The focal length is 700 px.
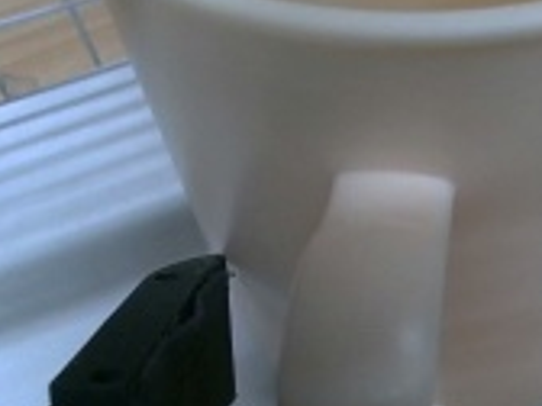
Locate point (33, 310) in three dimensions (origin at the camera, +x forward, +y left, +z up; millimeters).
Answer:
(159, 51, -24)

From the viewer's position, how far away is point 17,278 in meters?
0.165

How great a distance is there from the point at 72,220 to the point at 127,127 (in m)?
0.030

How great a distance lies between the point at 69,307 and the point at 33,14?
7.9 cm

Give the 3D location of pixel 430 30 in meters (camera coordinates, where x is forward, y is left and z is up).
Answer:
(0.054, -0.012, 0.013)

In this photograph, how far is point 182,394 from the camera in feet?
0.253

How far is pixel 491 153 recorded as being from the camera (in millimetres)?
63

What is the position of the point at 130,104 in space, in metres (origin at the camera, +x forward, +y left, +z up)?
(0.192, 0.035, 0.025)

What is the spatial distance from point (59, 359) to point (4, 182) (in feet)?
0.178

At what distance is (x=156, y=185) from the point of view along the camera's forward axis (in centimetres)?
17.4

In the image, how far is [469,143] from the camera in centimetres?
6.2

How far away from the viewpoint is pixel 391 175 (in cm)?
6.6

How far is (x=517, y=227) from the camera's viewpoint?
71 mm

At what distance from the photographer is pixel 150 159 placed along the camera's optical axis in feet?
0.587

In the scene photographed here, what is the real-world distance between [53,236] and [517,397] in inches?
4.34

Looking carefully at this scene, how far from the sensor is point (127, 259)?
162mm
